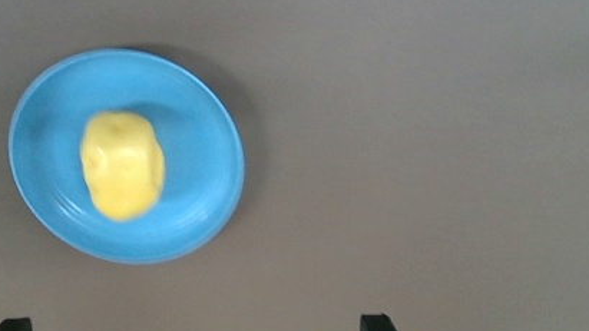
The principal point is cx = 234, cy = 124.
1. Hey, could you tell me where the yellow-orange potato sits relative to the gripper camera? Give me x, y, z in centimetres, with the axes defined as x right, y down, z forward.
[-8.7, 3.2, 43.1]
